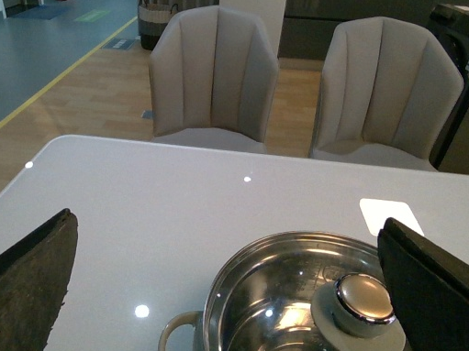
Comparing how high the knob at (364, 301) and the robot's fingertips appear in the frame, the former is lower.
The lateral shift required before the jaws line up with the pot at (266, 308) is 0.070 m to the right.
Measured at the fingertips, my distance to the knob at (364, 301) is 0.218 m.
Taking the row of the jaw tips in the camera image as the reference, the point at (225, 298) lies below it.
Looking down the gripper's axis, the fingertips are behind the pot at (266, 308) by 0.173 m.
